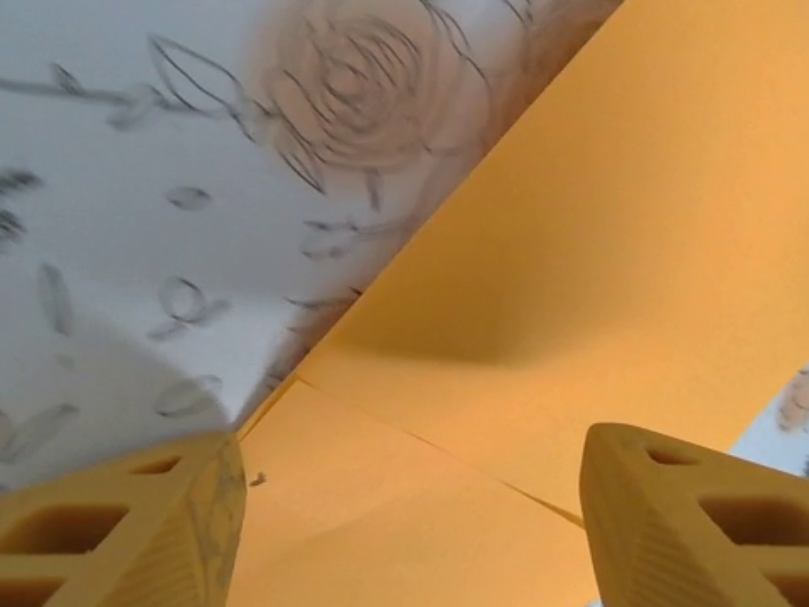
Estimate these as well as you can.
(1) Along the gripper's pointing direction, how far is the fingertip plane from the creased orange paper sheet located at (725,174)?
Solution: 33 mm more.
(2) Is the target, the creased orange paper sheet located at (725,174), left or right of where the fingers are?
Solution: From what I can see, right.
